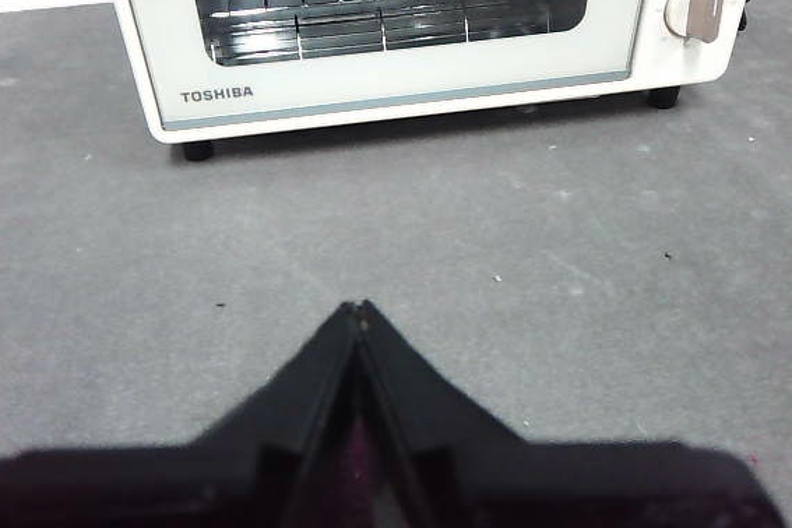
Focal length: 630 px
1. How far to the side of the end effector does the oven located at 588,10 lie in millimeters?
137 millimetres to the right
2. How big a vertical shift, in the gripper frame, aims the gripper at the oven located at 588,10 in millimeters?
41 millimetres up
